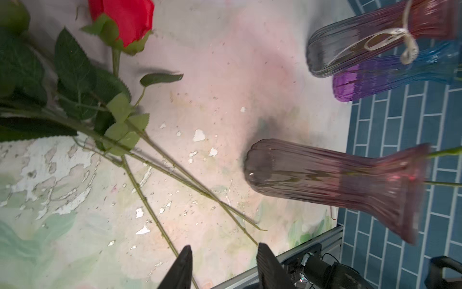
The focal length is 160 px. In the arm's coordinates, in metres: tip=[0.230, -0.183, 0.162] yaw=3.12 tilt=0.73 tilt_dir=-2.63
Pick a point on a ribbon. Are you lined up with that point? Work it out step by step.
Ribbon: pixel (400, 32)
Going straight down, the gripper lands at: (151, 187)
Gap right in the image ≈ 0.364 m
Gap up in the image ≈ 0.227 m
Image right, in the arm's axes = (cos(yaw), sin(yaw)) = (cos(3.12), sin(3.12)) = (-1.000, 0.022)
Image up, in the arm's axes = (-sin(yaw), cos(yaw)) = (-0.022, -1.000)
Move = gap right × image right + gap up × image up = 0.364 × (-1.000, 0.022) + 0.227 × (-0.022, -1.000) = (-0.369, -0.219) m
Goal = tip + move = (0.230, -0.183) + (-0.369, -0.219) = (-0.139, -0.402) m
Length of the move = √((-0.369)² + (-0.219)²) = 0.429 m
Lined up (within 0.02 m)? 0.429 ≥ 0.02, so no
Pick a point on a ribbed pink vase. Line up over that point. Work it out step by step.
Ribbed pink vase: pixel (292, 171)
Going straight down, the gripper lands at: (151, 187)
Gap right in the image ≈ 0.170 m
Gap up in the image ≈ 0.015 m
Image right, in the arm's axes = (cos(yaw), sin(yaw)) = (cos(3.12), sin(3.12)) = (-1.000, 0.022)
Image up, in the arm's axes = (-sin(yaw), cos(yaw)) = (-0.022, -1.000)
Move = gap right × image right + gap up × image up = 0.170 × (-1.000, 0.022) + 0.015 × (-0.022, -1.000) = (-0.170, -0.011) m
Goal = tip + move = (0.230, -0.183) + (-0.170, -0.011) = (0.060, -0.194) m
Length of the move = √((-0.170)² + (-0.011)²) = 0.170 m
Lined up already (within 0.02 m)? 0.170 ≥ 0.02, so no
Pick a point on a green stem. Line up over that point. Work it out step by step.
Green stem: pixel (125, 167)
Going straight down, the gripper lands at: (151, 187)
Gap right in the image ≈ -0.028 m
Gap up in the image ≈ 0.028 m
Image right, in the arm's axes = (cos(yaw), sin(yaw)) = (cos(3.12), sin(3.12)) = (-1.000, 0.022)
Image up, in the arm's axes = (-sin(yaw), cos(yaw)) = (-0.022, -1.000)
Move = gap right × image right + gap up × image up = -0.028 × (-1.000, 0.022) + 0.028 × (-0.022, -1.000) = (0.027, -0.029) m
Goal = tip + move = (0.230, -0.183) + (0.027, -0.029) = (0.257, -0.212) m
Length of the move = √(0.027² + (-0.029)²) = 0.040 m
Lined up already (within 0.02 m)? 0.040 ≥ 0.02, so no
